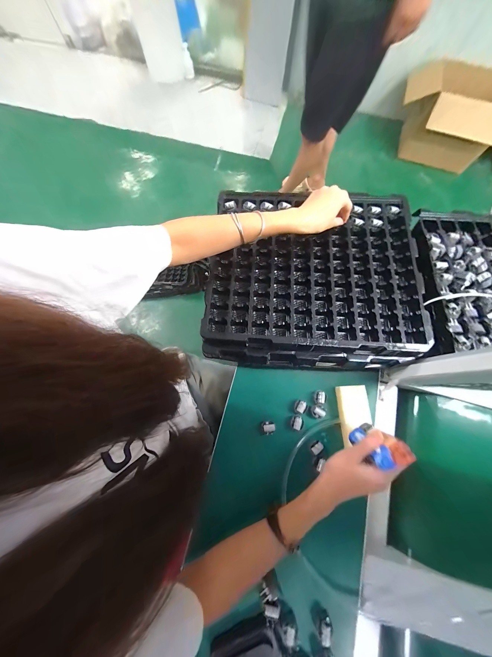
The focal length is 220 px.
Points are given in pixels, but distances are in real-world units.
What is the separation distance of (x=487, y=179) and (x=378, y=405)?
2.216 meters

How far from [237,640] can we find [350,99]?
62.78 inches

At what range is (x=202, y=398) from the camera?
53.4 centimetres

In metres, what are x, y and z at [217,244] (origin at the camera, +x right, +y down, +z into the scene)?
(-0.048, -0.140, 0.365)

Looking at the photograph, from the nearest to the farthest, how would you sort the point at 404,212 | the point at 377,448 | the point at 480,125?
the point at 377,448
the point at 404,212
the point at 480,125

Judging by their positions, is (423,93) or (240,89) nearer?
(423,93)

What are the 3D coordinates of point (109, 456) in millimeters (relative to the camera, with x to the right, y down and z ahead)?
(-139, 129, 222)

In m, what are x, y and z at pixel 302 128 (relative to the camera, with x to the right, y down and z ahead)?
(0.270, -0.950, 1.040)

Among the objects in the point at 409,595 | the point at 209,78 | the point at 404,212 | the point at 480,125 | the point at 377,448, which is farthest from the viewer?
the point at 209,78

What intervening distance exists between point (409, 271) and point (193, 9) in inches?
101.04

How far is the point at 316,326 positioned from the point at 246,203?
12.39 inches

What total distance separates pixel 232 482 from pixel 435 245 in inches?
24.09

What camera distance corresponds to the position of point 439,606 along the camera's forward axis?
338 mm

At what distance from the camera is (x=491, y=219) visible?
0.471 metres

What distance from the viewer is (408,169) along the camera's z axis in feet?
5.858

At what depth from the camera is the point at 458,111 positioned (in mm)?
1348

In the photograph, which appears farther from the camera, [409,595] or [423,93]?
[423,93]

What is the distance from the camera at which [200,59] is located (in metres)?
1.785

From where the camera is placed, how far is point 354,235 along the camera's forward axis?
1.569ft

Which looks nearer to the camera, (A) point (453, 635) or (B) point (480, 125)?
(A) point (453, 635)

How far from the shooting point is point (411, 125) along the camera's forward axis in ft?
5.101

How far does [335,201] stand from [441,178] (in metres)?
2.074

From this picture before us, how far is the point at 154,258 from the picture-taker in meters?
0.308
